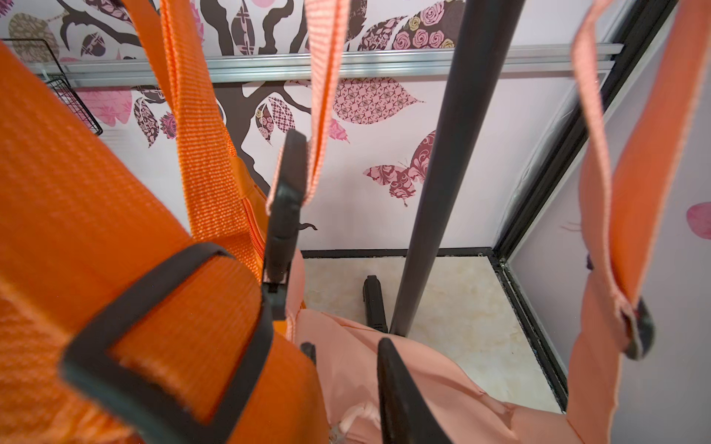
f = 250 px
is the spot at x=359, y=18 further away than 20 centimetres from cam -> yes
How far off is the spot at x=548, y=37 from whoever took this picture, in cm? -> 38.4 centimetres
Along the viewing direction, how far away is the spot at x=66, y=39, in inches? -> 15.0 inches
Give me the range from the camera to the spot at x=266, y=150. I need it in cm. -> 51.6 centimetres
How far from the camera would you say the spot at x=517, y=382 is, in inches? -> 17.7 inches
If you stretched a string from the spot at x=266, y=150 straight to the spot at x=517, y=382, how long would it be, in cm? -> 62.9 centimetres
